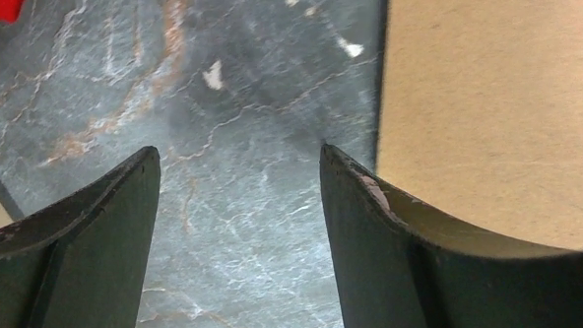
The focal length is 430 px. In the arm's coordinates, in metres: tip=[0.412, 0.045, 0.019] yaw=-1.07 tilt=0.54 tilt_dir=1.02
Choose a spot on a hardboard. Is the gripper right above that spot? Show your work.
Hardboard: pixel (517, 142)
Spot straight below the gripper: (245, 142)
Error right in the picture ≈ 0.088 m
Error up in the picture ≈ 0.012 m
Picture right, in the arm's axes = (cos(yaw), sin(yaw)) = (cos(-1.07), sin(-1.07)) = (0.480, -0.877)
Picture up, in the arm's axes = (-sin(yaw), cos(yaw)) = (0.877, 0.480)
Move = error right × picture right + error up × picture up = 0.088 × (0.480, -0.877) + 0.012 × (0.877, 0.480) = (0.053, -0.071) m
New position = tip + move = (0.412, 0.045) + (0.053, -0.071) = (0.465, -0.026) m
Length of the move = √(0.053² + (-0.071)²) = 0.089 m
Lined up (within 0.02 m)? 0.089 ≥ 0.02, so no
